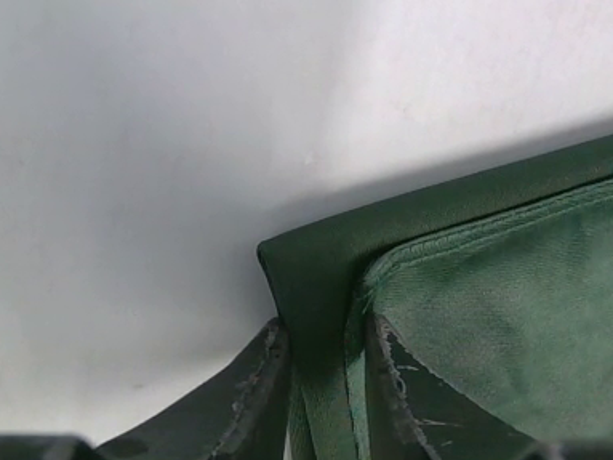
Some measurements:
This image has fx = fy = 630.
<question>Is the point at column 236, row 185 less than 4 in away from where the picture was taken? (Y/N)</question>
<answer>N</answer>
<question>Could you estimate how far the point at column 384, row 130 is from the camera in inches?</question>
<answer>The camera is 5.6 in from the point at column 384, row 130.</answer>
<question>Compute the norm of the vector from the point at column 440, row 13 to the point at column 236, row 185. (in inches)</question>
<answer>Best guess: 2.3 in.</answer>
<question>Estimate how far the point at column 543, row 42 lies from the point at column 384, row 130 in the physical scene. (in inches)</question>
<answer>Around 1.8 in, point to point.</answer>
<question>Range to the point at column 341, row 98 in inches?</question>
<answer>Somewhere near 5.3 in.</answer>
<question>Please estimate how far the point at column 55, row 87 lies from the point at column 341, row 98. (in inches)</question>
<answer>roughly 2.2 in</answer>
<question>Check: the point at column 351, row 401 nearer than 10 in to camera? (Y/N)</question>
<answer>Y</answer>
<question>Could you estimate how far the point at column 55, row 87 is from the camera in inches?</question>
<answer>It's about 4.4 in away.</answer>
